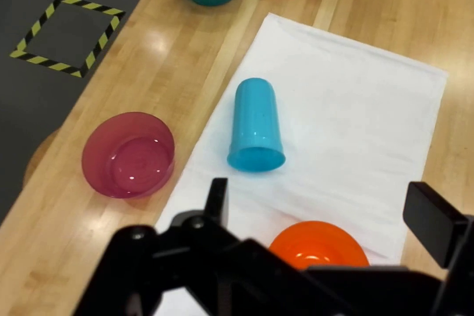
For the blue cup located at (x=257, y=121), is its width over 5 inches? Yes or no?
no
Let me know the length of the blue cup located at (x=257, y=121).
5.2 inches
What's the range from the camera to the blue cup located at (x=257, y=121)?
16.4 inches
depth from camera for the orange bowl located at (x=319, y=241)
15.3 inches
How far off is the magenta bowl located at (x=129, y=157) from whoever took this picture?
19.0 inches
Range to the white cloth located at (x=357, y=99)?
19.7 inches
